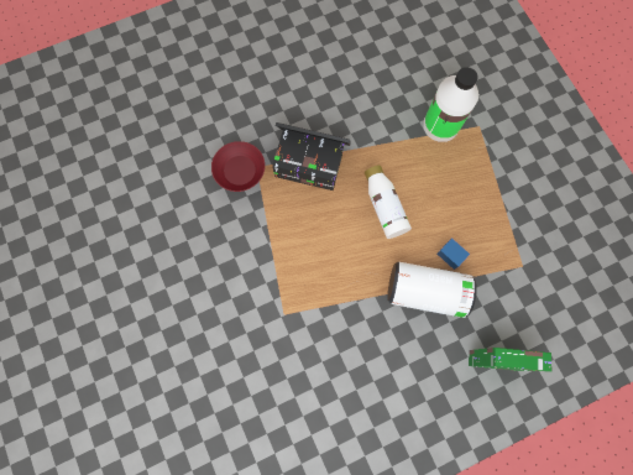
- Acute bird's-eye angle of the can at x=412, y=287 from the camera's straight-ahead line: 81°
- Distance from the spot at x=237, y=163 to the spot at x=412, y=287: 356 millimetres
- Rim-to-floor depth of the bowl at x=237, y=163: 18 millimetres
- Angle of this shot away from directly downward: 15°
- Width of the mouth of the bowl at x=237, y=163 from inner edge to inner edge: 87 millimetres
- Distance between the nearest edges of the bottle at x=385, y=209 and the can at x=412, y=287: 44 millimetres
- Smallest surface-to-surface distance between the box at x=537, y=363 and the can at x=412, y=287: 48 millimetres
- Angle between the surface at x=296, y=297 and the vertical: 90°
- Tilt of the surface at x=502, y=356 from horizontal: 1°
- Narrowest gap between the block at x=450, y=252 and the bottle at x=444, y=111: 179 millimetres
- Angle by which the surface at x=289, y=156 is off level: 0°
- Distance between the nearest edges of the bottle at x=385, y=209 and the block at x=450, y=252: 57 millimetres
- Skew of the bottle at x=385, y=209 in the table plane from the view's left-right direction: 70°
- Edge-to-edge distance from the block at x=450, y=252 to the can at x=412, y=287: 13 millimetres
